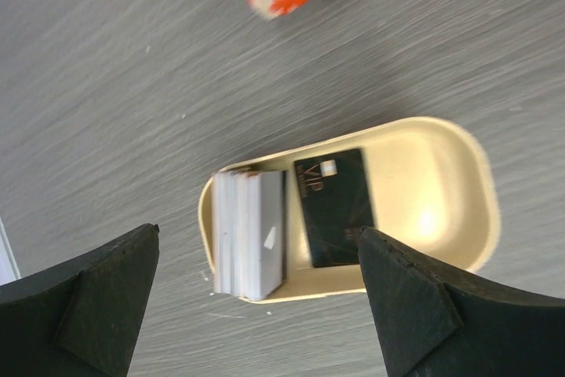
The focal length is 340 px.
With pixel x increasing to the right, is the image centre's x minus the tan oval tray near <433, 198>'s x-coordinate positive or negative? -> Negative.
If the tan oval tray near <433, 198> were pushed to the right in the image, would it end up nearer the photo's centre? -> No.
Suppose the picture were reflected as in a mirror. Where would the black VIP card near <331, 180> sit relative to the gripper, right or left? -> Left.
